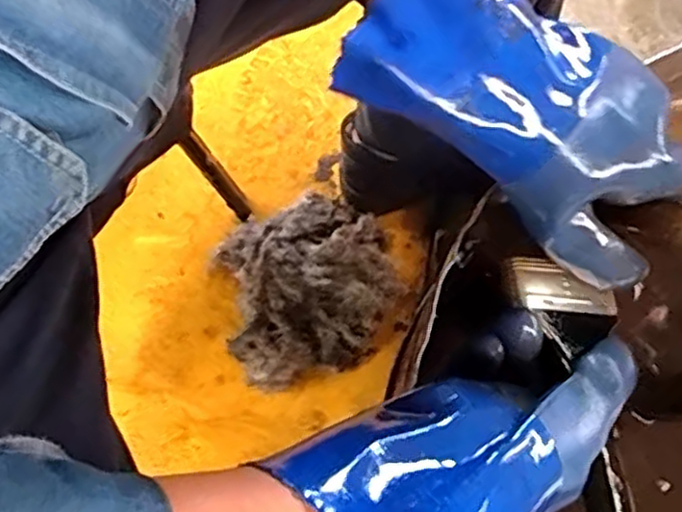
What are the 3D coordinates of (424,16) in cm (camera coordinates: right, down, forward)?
(3.8, -10.8, 33.0)

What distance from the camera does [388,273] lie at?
0.724 m

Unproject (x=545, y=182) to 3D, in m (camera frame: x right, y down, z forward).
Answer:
(0.101, -0.036, 0.356)

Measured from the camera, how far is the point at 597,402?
0.329m

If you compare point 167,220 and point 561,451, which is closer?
point 561,451

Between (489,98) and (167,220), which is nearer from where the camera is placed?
(489,98)

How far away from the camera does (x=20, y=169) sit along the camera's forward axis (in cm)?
20.5

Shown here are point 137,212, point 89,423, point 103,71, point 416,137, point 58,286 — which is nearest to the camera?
point 103,71

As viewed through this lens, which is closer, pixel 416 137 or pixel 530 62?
pixel 530 62

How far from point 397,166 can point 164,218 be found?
272 mm

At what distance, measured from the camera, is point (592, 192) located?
0.352 meters

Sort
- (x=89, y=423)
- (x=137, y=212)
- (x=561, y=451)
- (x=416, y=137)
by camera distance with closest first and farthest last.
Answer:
(x=561, y=451)
(x=89, y=423)
(x=416, y=137)
(x=137, y=212)

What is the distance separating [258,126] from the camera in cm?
85.0

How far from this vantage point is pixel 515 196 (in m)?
0.367

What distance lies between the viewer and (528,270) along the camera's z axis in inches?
15.01

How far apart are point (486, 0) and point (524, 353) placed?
171 mm

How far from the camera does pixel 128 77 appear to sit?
0.909 feet

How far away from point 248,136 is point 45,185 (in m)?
0.645

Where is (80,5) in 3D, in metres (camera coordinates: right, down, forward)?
(-0.085, -0.081, 0.236)

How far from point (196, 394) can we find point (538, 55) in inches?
20.83

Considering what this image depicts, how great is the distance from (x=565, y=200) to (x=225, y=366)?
487 millimetres

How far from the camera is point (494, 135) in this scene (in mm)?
348

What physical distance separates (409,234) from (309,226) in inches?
4.52
